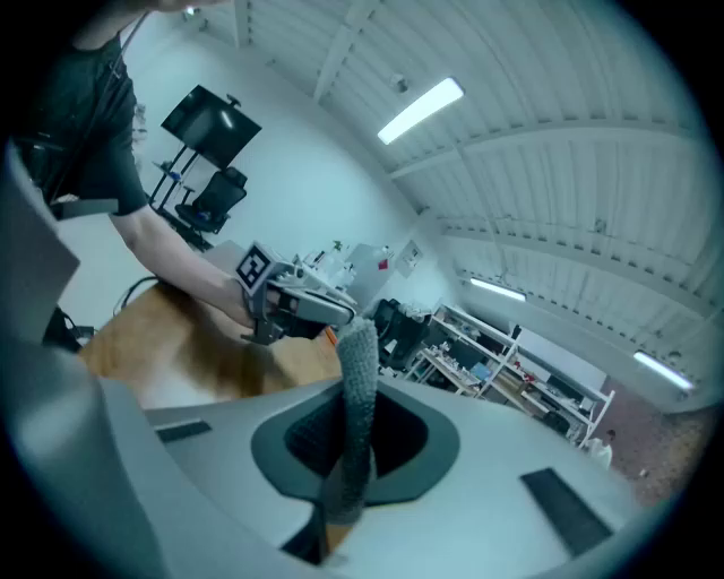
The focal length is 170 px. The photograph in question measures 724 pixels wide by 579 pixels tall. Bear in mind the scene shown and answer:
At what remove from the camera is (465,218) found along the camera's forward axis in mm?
2630

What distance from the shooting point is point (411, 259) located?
3.350 m

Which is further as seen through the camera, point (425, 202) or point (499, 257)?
point (425, 202)

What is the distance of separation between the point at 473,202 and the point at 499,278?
5.801 ft

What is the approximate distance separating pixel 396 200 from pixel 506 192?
1.820m

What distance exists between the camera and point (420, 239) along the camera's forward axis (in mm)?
3296

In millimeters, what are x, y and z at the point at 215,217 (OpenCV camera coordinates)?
(-1887, -908, 1703)

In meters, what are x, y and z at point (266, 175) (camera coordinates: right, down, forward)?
(-1.410, -1.660, 2.056)

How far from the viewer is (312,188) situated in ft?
7.738

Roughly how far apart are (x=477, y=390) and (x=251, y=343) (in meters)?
3.397

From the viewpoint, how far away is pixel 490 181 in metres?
1.653

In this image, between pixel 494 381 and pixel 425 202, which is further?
pixel 425 202

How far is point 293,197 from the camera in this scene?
229.7 centimetres

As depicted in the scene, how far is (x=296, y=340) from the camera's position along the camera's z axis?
43.2 cm

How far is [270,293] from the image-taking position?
0.221 m

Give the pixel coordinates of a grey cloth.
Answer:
(362, 362)

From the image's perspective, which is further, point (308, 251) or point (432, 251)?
point (432, 251)

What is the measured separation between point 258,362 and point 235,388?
0.256 ft
